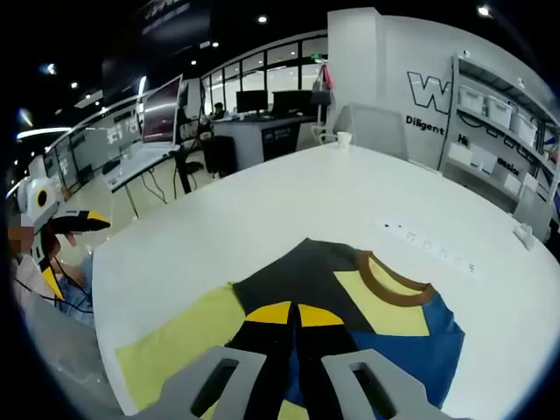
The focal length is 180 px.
What's the depth to point (x=157, y=196) (cm)? Number only.

217.5

Please report the distance between the lens and point (x=311, y=213). Answer in cm. Number only.

39.4

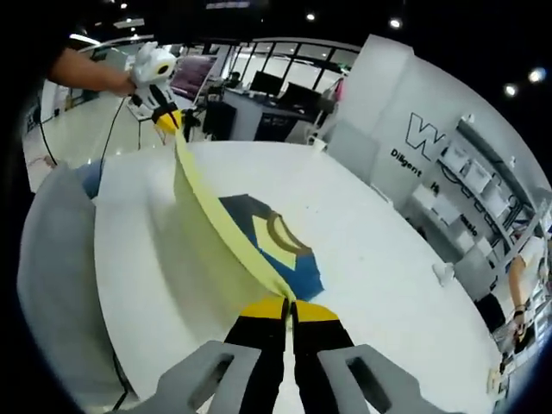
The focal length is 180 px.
What's the depth to point (x=260, y=191) (cm)? Number only.

54.1

Please report the distance between the lens and point (x=166, y=228). Answer in cm. Number only.

32.3

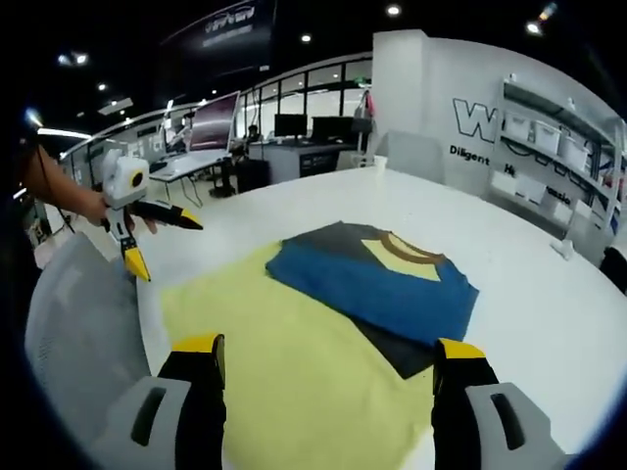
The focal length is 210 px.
What's the depth to point (x=306, y=310) (cm)? Number only.

25.3

Please report the distance between the lens and point (x=171, y=118). Answer in cm. Number only.

402.6

